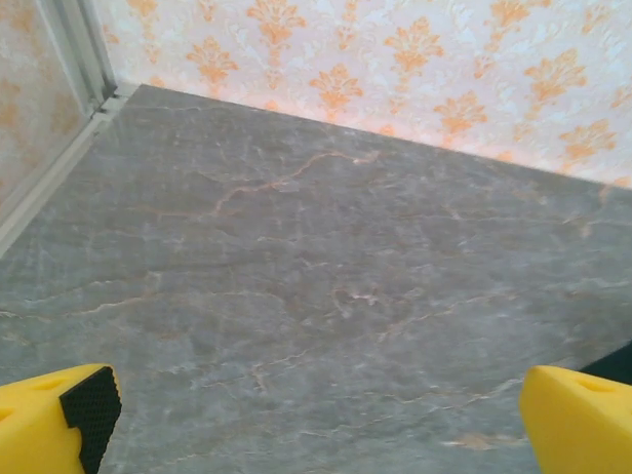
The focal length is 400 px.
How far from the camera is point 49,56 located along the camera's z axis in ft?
1.365

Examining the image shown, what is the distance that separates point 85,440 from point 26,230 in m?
0.324

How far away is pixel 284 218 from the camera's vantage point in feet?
1.235

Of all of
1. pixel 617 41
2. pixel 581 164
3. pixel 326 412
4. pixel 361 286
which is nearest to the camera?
pixel 326 412

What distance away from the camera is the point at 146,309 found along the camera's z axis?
30.7cm

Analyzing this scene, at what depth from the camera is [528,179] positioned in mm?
452

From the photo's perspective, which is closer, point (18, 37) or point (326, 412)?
point (326, 412)

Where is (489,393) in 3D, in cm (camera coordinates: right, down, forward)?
(12.9, 11.6, 29.9)

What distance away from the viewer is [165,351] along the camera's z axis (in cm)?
29.0

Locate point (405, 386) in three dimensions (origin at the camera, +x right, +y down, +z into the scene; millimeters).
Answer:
(66, 109, 295)

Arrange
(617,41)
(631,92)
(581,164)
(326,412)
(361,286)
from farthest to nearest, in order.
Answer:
(581,164)
(631,92)
(617,41)
(361,286)
(326,412)

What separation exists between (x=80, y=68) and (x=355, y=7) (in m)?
0.311

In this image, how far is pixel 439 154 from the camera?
45.9cm

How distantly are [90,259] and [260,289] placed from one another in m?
0.141

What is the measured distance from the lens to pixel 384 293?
1.114 feet

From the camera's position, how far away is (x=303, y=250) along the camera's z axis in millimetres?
356

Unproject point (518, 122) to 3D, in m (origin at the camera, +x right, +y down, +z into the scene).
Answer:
(0.223, -0.126, 0.441)

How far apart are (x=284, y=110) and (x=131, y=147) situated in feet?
0.578

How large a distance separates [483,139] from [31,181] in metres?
0.482

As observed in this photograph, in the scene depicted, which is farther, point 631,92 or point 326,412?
point 631,92

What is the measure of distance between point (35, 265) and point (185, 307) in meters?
0.127

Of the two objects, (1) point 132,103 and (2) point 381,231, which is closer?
(2) point 381,231

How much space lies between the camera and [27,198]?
14.18 inches
